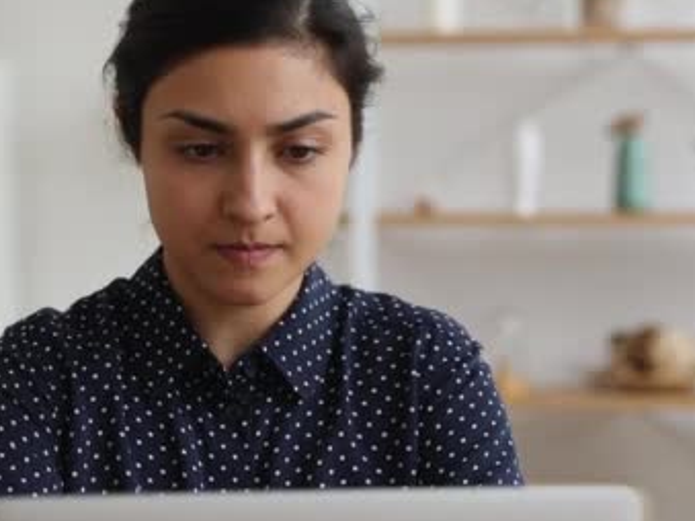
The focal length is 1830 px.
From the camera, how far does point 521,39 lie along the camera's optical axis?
4.09 meters

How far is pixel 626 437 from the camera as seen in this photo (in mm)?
4362

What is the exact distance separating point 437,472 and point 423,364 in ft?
0.29

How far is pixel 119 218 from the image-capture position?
14.3 ft

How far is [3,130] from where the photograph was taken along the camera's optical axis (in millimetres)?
4245

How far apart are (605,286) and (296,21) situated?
3.04 metres

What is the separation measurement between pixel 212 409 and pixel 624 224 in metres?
2.73

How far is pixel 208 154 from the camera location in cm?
134

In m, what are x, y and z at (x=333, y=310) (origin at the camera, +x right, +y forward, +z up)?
(-0.01, 1.53, -0.04)

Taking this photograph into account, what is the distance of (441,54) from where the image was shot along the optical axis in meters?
4.35

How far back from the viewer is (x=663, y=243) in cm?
435

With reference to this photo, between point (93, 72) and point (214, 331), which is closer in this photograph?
point (214, 331)

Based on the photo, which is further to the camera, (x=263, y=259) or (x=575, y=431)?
(x=575, y=431)

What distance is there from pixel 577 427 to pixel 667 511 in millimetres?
283

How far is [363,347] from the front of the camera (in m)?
1.51

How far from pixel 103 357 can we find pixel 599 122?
9.81 feet

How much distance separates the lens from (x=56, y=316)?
1.49 metres

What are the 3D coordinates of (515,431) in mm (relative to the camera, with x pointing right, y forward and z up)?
(400, 4411, -408)

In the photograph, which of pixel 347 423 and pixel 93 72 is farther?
pixel 93 72

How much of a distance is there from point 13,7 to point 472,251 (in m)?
1.25

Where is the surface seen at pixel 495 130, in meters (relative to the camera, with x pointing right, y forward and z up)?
(0.35, 4.34, 0.31)
